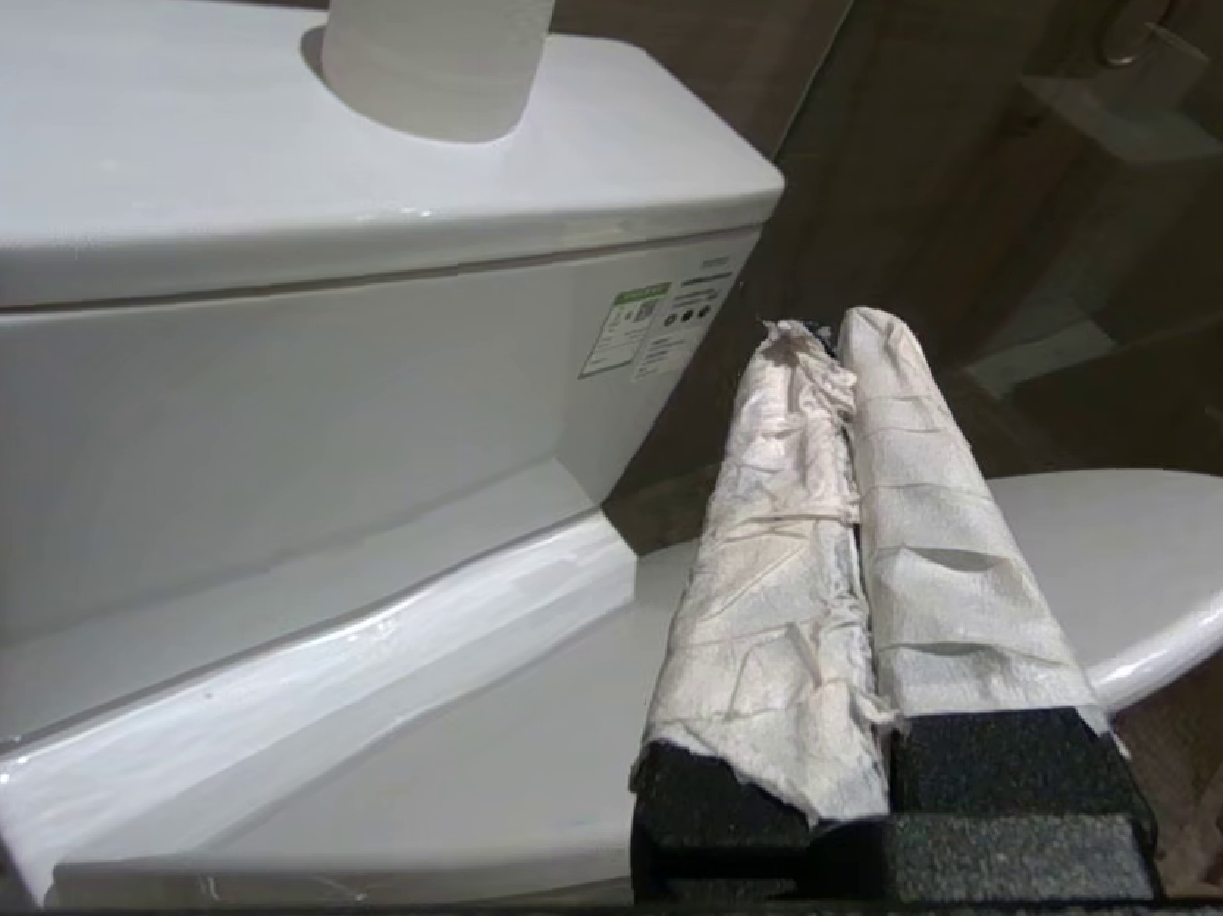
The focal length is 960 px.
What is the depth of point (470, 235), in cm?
39.4
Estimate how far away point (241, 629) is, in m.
0.486
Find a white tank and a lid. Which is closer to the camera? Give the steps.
White tank: at (292, 338), depth ≈ 36.8 cm
Lid: at (103, 147), depth ≈ 32.0 cm
Comparison: 32.0 < 36.8
Closer to the camera: lid
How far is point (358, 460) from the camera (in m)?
0.447
